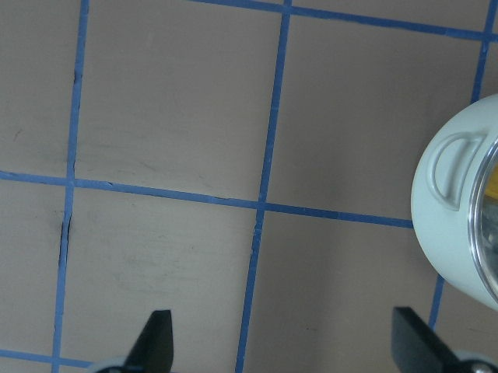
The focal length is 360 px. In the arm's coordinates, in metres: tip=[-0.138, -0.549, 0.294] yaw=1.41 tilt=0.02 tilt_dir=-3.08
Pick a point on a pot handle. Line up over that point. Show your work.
Pot handle: pixel (472, 139)
Spot straight below the gripper: (262, 214)
Offset right in the picture ≈ 0.197 m
Offset up in the picture ≈ 0.086 m
Picture right, in the arm's axes = (cos(yaw), sin(yaw)) = (cos(1.41), sin(1.41)) = (0.160, 0.987)
Picture up, in the arm's axes = (-sin(yaw), cos(yaw)) = (-0.987, 0.160)
Move = offset right * picture right + offset up * picture up = 0.197 * (0.160, 0.987) + 0.086 * (-0.987, 0.160) = (-0.053, 0.208) m
Goal = tip + move = (-0.138, -0.549) + (-0.053, 0.208) = (-0.191, -0.341) m
Distance to move = sqrt((-0.053)^2 + 0.208^2) = 0.215 m
Lined up before the move (within 0.02 m)? 0.215 >= 0.02, so no
